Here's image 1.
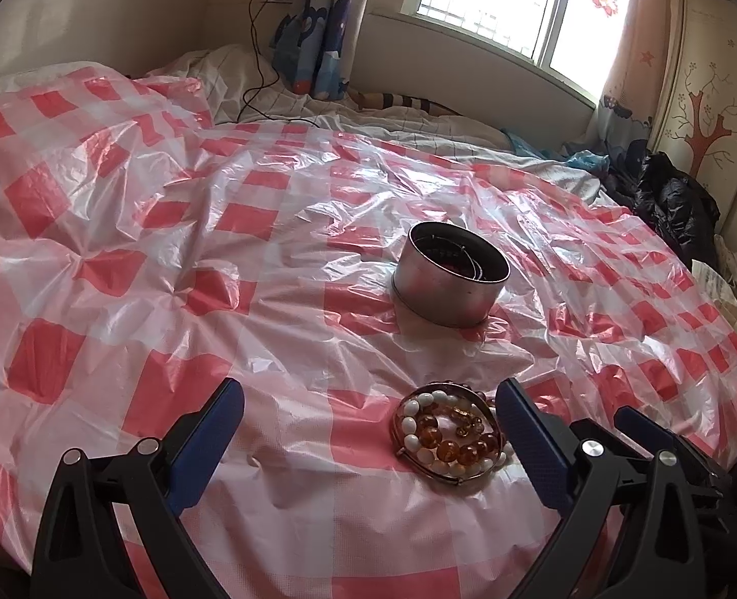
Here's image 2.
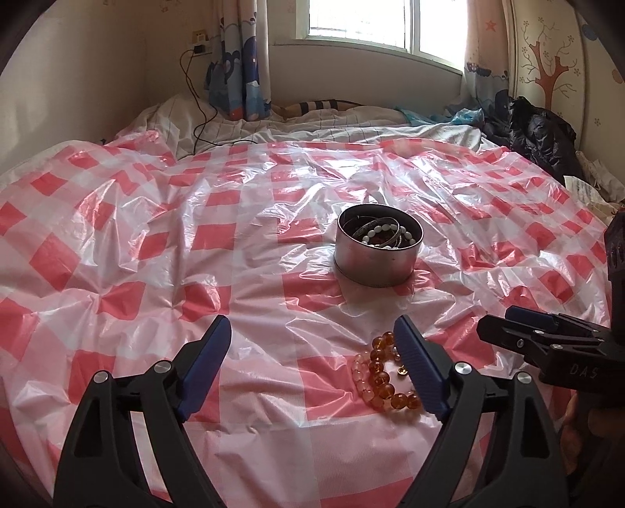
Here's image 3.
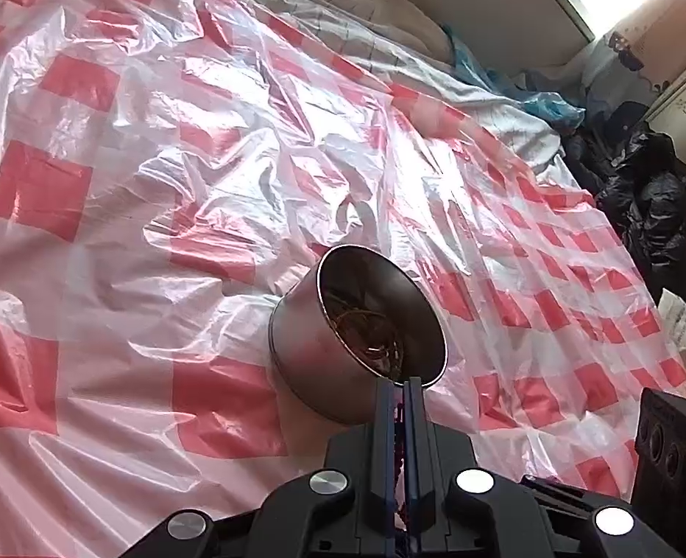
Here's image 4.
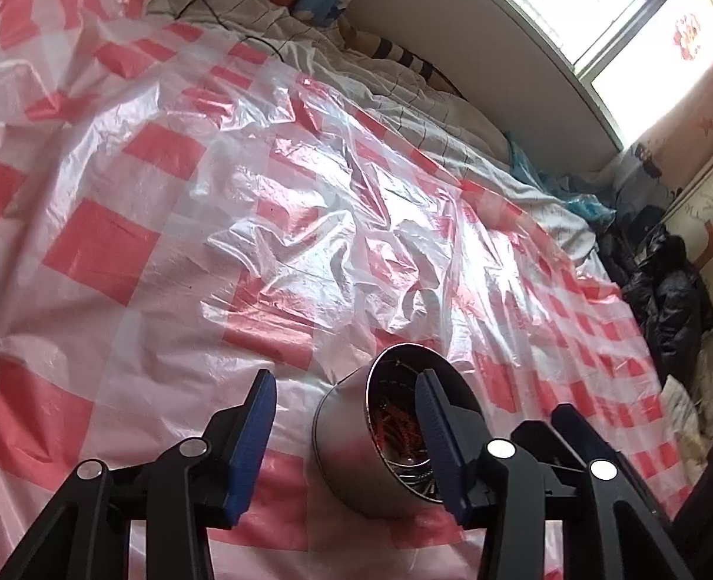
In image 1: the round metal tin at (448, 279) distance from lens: 23.3 cm
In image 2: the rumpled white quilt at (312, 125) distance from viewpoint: 82.5 cm
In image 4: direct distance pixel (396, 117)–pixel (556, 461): 67.4 cm
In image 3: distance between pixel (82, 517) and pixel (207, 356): 10.8 cm
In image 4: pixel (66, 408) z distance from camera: 11.9 cm
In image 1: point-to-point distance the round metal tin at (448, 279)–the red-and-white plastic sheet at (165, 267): 23.4 cm
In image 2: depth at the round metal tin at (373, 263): 23.2 cm
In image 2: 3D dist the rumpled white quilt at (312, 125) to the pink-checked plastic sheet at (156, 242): 74.9 cm
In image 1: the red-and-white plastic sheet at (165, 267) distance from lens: 22.8 cm
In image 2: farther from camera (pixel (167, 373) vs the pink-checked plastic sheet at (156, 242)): The pink-checked plastic sheet at (156, 242)
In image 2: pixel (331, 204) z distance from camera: 37.9 cm
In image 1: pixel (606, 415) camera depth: 18.5 cm
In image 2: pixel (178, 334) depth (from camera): 18.4 cm
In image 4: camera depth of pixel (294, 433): 18.5 cm
